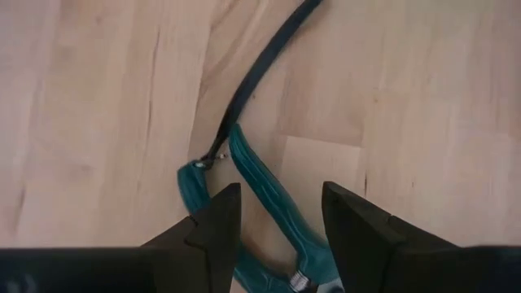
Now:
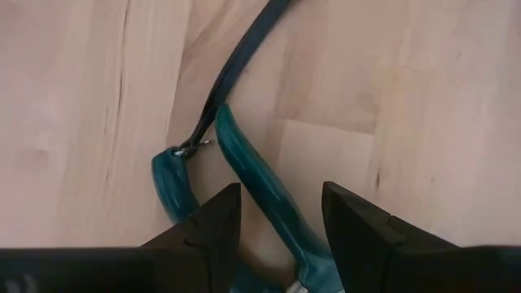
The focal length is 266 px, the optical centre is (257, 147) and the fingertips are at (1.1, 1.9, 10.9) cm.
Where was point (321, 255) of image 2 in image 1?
[320, 247]
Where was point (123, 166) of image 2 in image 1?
[152, 177]
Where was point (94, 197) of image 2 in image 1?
[127, 203]
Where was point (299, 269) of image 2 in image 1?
[300, 260]
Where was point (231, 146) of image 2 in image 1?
[241, 158]
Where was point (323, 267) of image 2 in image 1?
[321, 257]
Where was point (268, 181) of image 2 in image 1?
[272, 187]
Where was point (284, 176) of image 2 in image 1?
[286, 183]
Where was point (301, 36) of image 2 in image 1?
[298, 67]
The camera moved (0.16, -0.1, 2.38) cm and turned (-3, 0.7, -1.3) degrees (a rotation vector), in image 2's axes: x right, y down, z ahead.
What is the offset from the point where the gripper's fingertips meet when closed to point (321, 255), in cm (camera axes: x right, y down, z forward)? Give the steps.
Match in image 1: (320, 247)
Lens distortion: small
Without the rotation = (320, 247) rotated by (3, -0.7, 1.3) degrees = (313, 232)
Shift in y = 232 - 255 = -23 px
Pixels from centre = 232 - 147 = 85 px
Depth = (focal length × move down - pixels from centre × move ahead) / shift = (266 × (-0.1) - 85 × 2.38) / (-23) = (-26.6 - 202.3) / (-23) = -228.9 / (-23) = 10.0 cm
Right of the camera = (x - centre x) × depth / focal length = (321 - 257) × 10.0 / 266 = 2.4 cm
Down from the camera = (y - centre y) × depth / focal length = (255 - 147) × 10.0 / 266 = 4.1 cm
From the fingertips = (right, down, depth) - fingertips = (2.4, 4.1, 10.0) - (1.1, 1.9, 10.9) = (1.3, 2.2, -0.9) cm
Would the fingertips close on that exact spot? maybe
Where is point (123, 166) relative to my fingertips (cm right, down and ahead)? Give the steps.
Match in image 1: (152, 177)
Lens distortion: small
Without the rotation = (152, 177) rotated by (3, -0.7, 1.3) degrees = (148, 161)
Shift in x = 148 - 123 = 25 px
Pixels from centre = 148 - 257 = -109 px
Depth = (focal length × move right - pixels from centre × move ahead) / shift = (266 × 0.16 - (-109) × 2.38) / 25 = (42.56 - (-259.42)) / 25 = 301.98 / 25 = 12.1 cm
Right of the camera = (x - centre x) × depth / focal length = (123 - 257) × 12.1 / 266 = -6.1 cm
Down from the camera = (y - centre y) × depth / focal length = (166 - 147) × 12.1 / 266 = 0.9 cm
From the fingertips = (right, down, depth) - fingertips = (-6.1, 0.9, 12.1) - (1.1, 1.9, 10.9) = (-7.2, -1.0, 1.2) cm
Would the fingertips close on that exact spot? no
